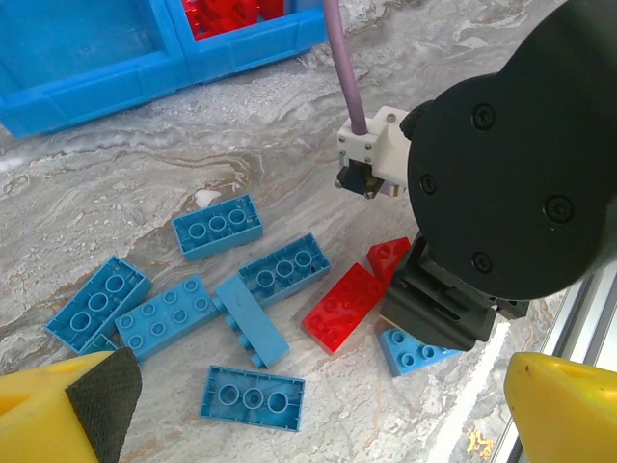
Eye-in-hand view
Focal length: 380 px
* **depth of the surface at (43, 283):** 11.2 inches.
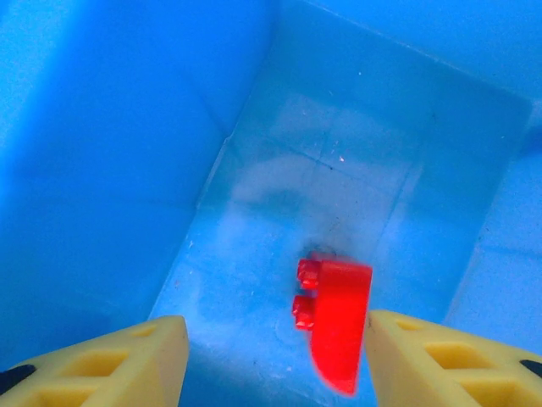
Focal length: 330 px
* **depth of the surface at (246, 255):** 6.0 inches.
